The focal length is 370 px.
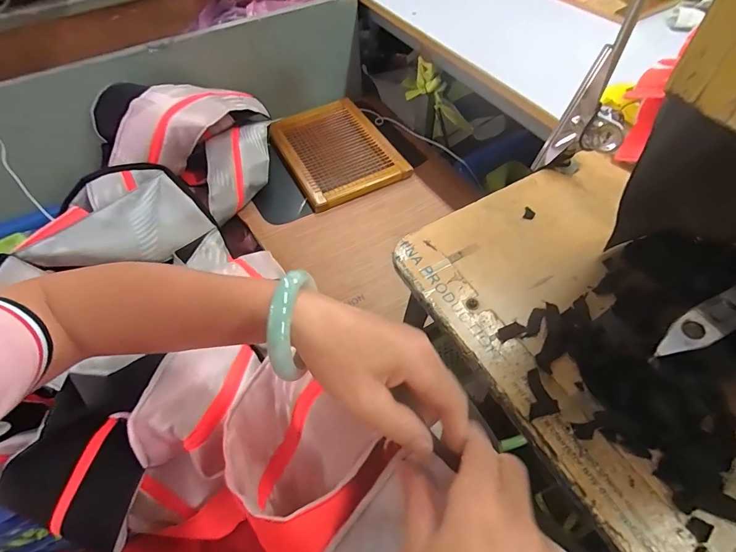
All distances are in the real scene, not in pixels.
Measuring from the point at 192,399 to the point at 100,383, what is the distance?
4.02 inches

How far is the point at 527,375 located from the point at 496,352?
0.105ft

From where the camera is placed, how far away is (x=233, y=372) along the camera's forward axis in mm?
385

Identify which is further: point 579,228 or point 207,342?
point 579,228

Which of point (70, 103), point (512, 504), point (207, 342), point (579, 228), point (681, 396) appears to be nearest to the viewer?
point (512, 504)

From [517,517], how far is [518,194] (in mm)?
366

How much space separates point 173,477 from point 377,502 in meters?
0.295

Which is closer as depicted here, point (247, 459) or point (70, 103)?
point (247, 459)

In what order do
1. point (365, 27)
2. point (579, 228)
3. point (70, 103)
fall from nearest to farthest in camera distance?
1. point (579, 228)
2. point (70, 103)
3. point (365, 27)

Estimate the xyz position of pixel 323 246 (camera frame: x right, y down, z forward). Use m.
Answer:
(-0.088, -0.059, 0.747)

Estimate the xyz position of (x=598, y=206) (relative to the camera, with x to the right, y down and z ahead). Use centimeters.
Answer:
(28.4, -8.6, 45.9)

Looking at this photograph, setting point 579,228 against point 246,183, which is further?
point 246,183

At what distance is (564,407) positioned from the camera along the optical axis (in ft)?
1.042

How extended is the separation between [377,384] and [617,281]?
1.005ft

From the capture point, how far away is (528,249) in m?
0.415

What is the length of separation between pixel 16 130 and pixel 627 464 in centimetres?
101.4

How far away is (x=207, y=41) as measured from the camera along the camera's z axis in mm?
765

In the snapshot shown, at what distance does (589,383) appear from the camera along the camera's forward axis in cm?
32.7

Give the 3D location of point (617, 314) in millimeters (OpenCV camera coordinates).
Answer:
(244, 38, 363)

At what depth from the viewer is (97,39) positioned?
977mm

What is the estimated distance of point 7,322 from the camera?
24.1 cm

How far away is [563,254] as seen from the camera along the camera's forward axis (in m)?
0.411

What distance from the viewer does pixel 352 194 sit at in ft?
2.632
